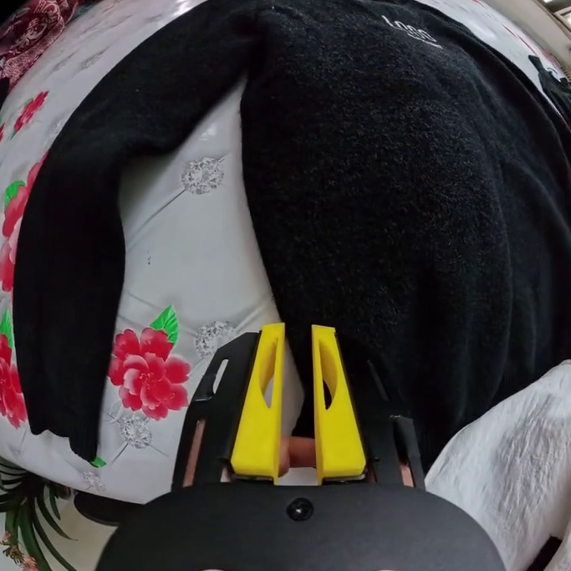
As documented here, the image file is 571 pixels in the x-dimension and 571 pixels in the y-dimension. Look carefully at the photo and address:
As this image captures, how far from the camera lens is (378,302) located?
0.503ft

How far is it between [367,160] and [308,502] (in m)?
0.176

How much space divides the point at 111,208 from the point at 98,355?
10.6cm

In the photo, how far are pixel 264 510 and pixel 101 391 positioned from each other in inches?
7.03

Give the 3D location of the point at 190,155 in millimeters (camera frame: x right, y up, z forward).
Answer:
(-73, 100, 160)

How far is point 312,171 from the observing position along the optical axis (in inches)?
5.75

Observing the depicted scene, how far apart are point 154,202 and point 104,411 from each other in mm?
169

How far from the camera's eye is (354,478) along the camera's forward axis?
5.1 cm

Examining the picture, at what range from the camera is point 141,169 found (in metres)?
0.156

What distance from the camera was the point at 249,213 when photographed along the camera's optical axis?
0.529 ft

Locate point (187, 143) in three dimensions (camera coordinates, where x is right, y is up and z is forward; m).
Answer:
(-0.077, 0.113, 0.160)

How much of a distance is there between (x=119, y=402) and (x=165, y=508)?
151 mm

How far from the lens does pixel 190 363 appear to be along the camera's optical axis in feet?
0.496

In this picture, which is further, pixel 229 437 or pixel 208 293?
pixel 208 293

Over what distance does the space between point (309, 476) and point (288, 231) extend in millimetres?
188

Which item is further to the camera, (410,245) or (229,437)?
(410,245)

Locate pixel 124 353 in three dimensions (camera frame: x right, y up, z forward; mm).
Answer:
(-123, -46, 149)

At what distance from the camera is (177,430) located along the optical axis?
142mm

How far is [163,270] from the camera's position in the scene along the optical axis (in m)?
0.155

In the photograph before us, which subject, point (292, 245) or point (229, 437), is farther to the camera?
point (292, 245)

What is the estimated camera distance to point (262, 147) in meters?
0.152
